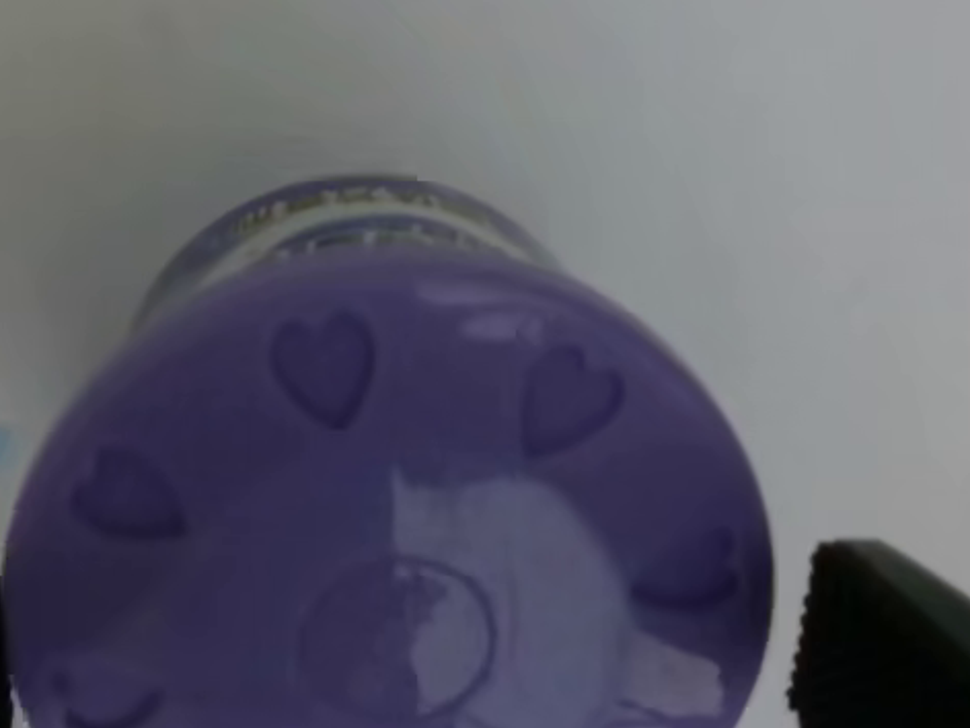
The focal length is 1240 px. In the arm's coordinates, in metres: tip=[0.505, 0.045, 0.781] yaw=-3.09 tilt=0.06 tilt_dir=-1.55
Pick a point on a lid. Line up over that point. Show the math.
Lid: pixel (391, 673)
Spot straight below the gripper: (395, 591)
Error right in the picture ≈ -0.001 m
Error up in the picture ≈ -0.001 m
Picture right, in the arm's axes = (cos(yaw), sin(yaw)) = (cos(-3.09), sin(-3.09)) = (-0.999, -0.052)
Picture up, in the arm's axes = (-sin(yaw), cos(yaw)) = (0.052, -0.999)
Move = error right · picture right + error up · picture up = -0.001 · (-0.999, -0.052) + (-0.001) · (0.052, -0.999) = (0.001, 0.001) m
Target = tip + move = (0.505, 0.045) + (0.001, 0.001) = (0.506, 0.046) m
Length of the move = √(0.001² + 0.001²) = 0.001 m
Lined up already (within 0.02 m)? 0.001 < 0.02, so yes
